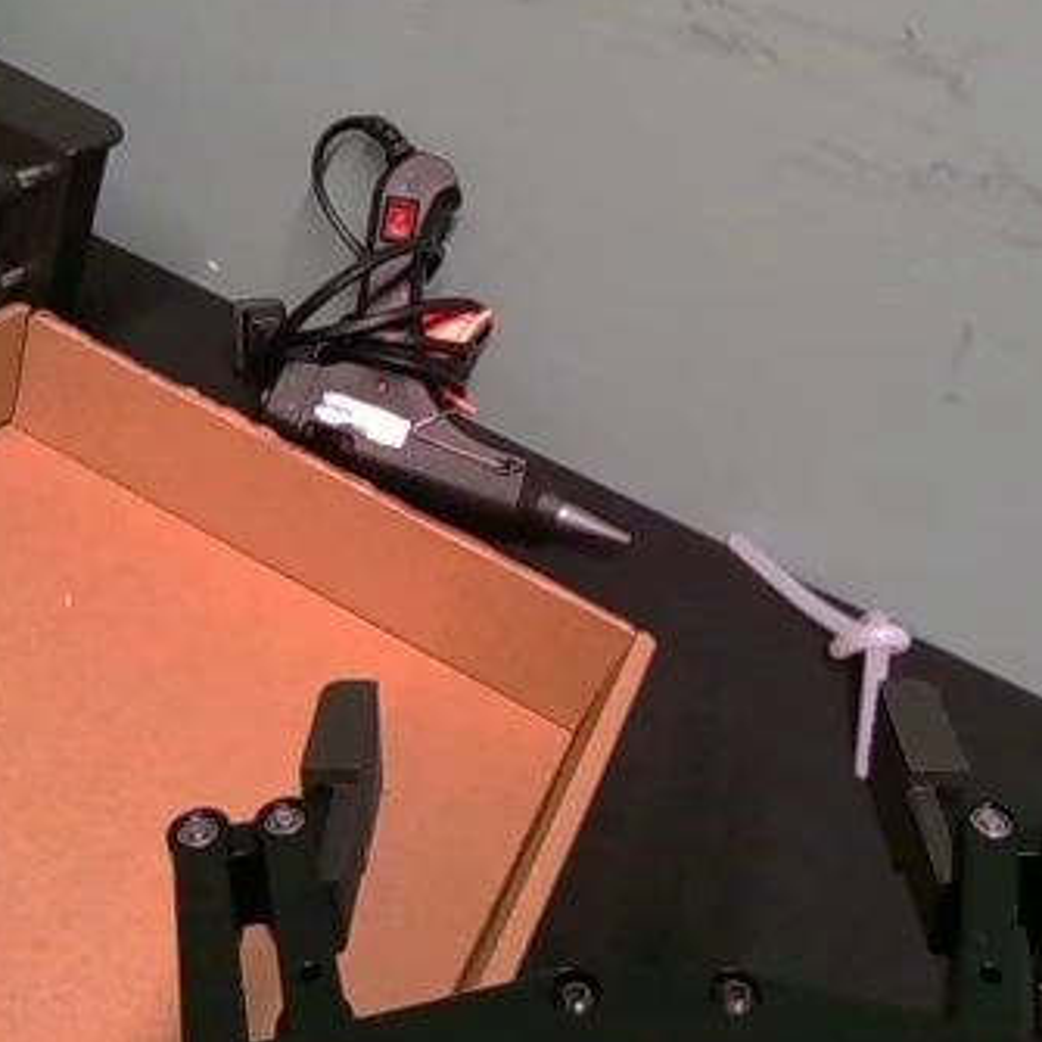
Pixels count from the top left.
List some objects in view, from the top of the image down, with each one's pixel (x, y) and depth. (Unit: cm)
black glue gun: [371, 371]; 38.9 cm
white zip tie: [872, 636]; 38.9 cm

